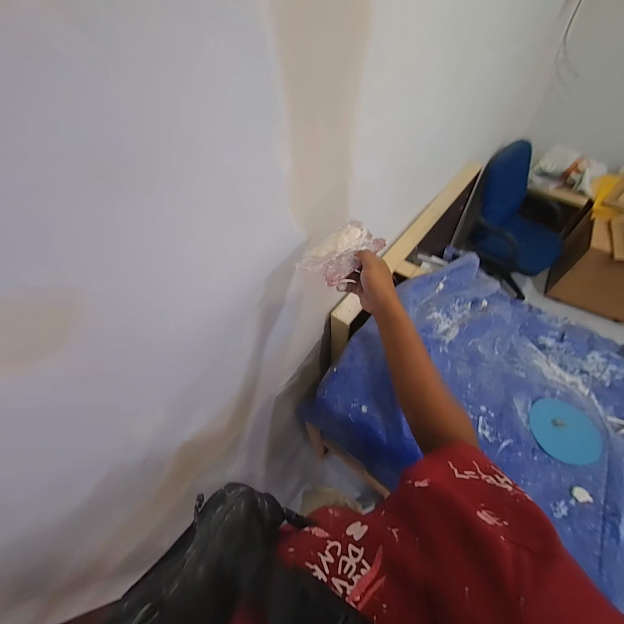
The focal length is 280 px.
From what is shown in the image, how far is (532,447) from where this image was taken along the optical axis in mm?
675

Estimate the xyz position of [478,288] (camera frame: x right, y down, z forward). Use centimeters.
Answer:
(57.5, -8.3, 96.8)

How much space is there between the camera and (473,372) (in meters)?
0.762

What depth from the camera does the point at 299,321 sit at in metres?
0.846

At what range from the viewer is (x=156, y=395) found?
1.890ft

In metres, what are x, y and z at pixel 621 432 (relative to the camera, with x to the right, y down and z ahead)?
(0.810, 0.315, 0.731)

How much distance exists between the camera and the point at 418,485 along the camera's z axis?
0.237m

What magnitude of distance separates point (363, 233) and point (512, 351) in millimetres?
645

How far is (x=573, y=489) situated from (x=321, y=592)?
0.744m

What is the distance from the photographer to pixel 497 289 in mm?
1110

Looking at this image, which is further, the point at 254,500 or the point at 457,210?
the point at 457,210

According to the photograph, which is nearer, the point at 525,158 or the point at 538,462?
the point at 538,462

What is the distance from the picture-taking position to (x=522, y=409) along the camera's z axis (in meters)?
0.713

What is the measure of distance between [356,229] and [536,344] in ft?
2.449

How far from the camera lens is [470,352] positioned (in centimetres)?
80.2

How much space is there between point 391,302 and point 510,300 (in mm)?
1308

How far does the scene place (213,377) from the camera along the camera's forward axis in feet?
2.174

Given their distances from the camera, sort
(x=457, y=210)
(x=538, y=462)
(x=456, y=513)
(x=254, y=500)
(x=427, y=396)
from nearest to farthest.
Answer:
(x=456, y=513) < (x=254, y=500) < (x=427, y=396) < (x=538, y=462) < (x=457, y=210)

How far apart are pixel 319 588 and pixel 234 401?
0.584 metres

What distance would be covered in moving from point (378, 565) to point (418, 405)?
247 millimetres

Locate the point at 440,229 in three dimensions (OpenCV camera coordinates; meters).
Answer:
(0.787, -0.506, 1.717)

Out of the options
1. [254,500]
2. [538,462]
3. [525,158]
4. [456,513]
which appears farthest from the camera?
[525,158]

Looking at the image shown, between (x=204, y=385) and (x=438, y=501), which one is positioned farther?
(x=204, y=385)
